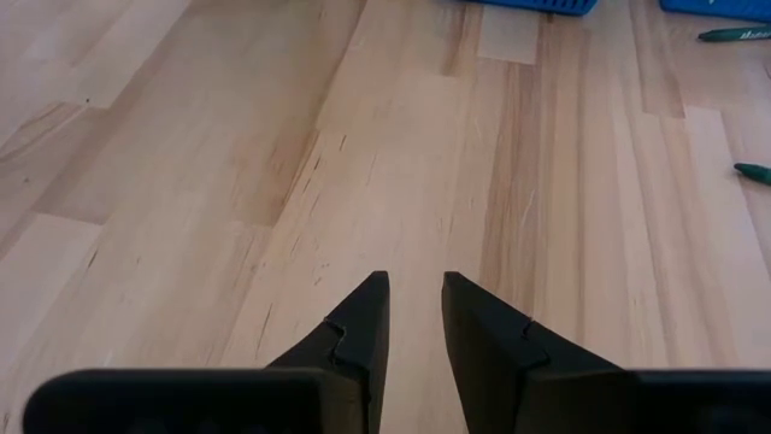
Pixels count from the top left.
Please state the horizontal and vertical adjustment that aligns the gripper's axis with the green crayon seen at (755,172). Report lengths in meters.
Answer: 0.21 m right and 0.00 m up to line up with the green crayon seen at (755,172).
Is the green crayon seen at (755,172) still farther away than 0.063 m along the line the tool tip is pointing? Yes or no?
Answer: Yes
